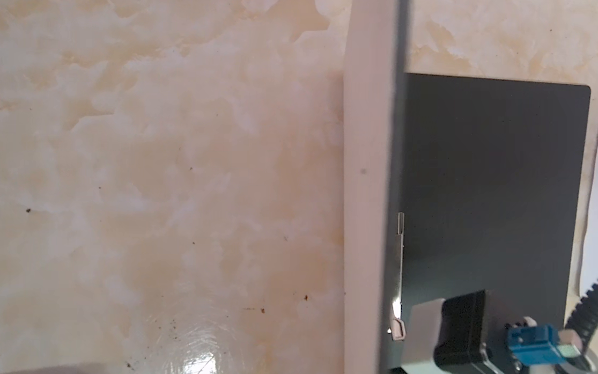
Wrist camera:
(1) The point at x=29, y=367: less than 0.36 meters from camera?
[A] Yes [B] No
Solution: A
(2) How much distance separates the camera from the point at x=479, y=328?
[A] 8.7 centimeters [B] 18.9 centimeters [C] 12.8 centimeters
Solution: C
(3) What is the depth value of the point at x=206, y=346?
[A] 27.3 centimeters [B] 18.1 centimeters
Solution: A
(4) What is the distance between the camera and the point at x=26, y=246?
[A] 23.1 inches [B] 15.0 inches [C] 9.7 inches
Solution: C
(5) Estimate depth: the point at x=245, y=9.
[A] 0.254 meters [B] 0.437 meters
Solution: A
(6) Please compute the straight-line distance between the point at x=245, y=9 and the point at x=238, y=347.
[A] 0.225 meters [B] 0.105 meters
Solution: A
